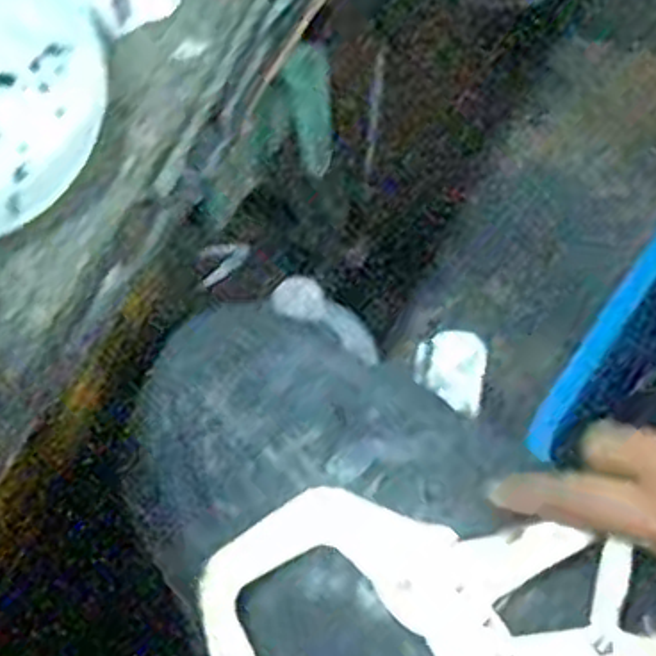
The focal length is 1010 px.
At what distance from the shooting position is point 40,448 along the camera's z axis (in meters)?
0.447

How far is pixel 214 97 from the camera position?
51.7 centimetres

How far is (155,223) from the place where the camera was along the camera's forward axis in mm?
492

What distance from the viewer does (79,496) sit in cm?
46.0

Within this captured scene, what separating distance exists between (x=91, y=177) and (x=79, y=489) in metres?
0.145

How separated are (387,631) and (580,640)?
0.269ft

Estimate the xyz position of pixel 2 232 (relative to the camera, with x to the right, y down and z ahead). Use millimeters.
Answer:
(-140, -41, 425)

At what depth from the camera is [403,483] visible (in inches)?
18.82

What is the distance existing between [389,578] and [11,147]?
0.263 meters

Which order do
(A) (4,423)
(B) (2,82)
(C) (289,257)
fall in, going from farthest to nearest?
1. (C) (289,257)
2. (B) (2,82)
3. (A) (4,423)

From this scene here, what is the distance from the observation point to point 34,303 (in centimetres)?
44.4

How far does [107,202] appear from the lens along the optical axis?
0.471m

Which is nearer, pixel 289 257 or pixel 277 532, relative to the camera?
pixel 277 532

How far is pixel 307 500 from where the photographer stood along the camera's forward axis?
47.1 cm

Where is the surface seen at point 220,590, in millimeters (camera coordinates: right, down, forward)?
(-50, 123, 462)

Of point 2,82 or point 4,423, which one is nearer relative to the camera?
point 4,423

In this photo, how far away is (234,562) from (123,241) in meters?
0.161

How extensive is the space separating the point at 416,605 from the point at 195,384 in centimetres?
15.3

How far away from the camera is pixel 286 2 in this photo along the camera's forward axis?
1.771ft

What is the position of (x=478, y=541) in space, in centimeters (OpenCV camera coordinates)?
(6.6, 9.5, 45.5)

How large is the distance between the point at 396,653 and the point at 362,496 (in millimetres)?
72

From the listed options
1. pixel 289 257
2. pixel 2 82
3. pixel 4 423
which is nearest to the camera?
pixel 4 423
